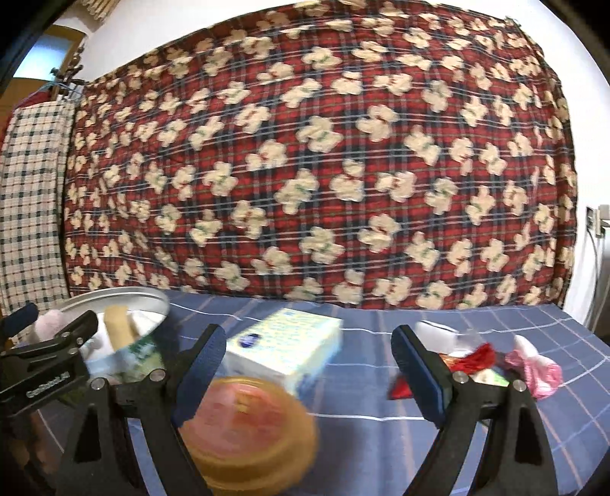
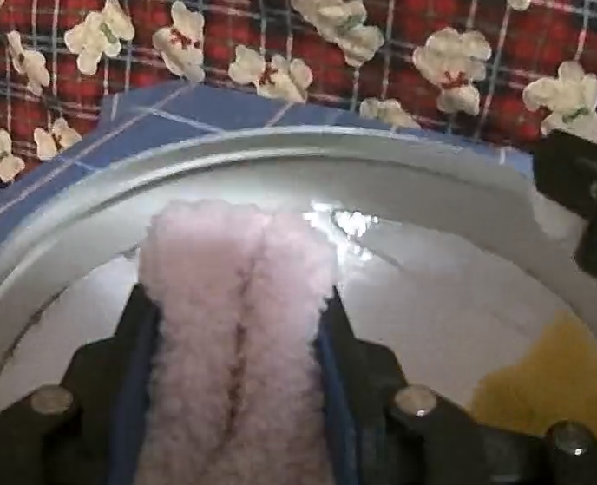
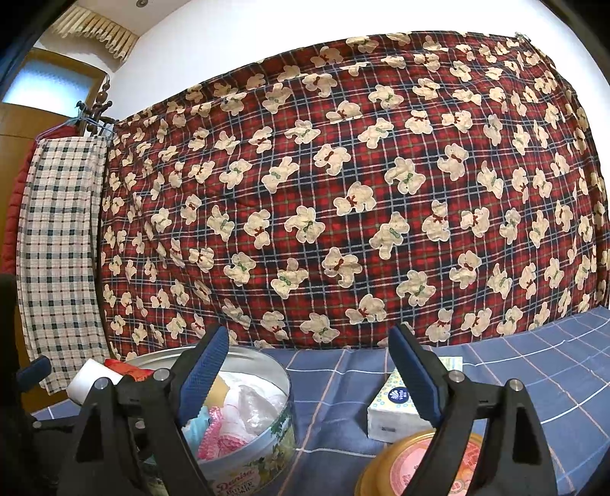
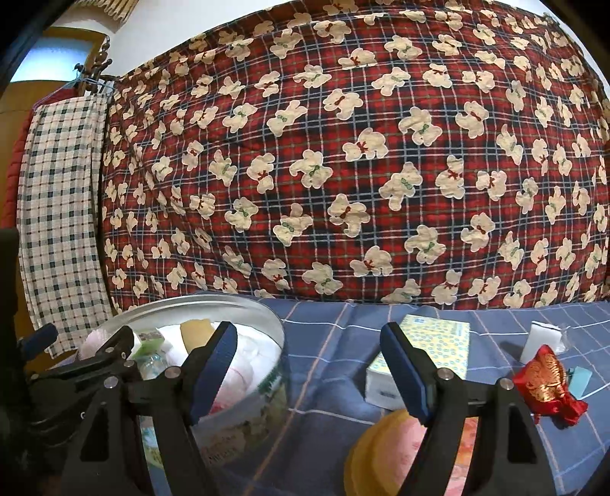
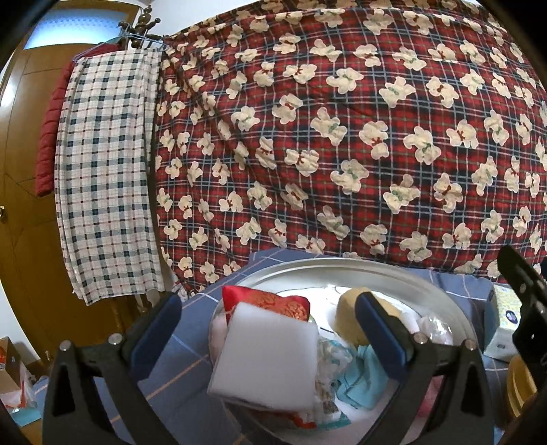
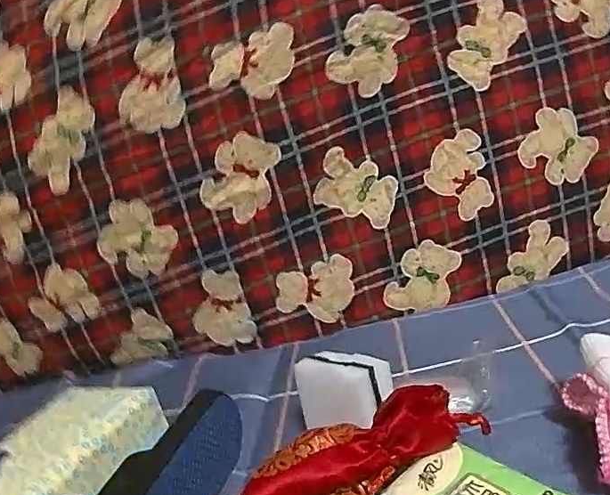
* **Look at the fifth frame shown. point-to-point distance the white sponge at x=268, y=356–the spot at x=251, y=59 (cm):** 59.5
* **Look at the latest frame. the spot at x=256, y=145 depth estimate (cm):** 45.6
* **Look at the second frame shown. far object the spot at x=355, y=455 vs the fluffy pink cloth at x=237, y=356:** fluffy pink cloth at x=237, y=356
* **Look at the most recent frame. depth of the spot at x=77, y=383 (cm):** 51.8
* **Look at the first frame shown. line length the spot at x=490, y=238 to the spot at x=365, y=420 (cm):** 44.6
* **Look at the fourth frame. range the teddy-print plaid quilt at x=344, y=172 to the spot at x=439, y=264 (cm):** 23.6
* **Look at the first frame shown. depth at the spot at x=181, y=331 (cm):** 34.2
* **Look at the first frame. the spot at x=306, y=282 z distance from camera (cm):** 46.6
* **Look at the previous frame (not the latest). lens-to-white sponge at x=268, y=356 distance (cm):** 9.5
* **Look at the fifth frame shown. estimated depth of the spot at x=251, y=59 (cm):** 39.7
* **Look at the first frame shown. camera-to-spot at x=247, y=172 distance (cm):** 41.1
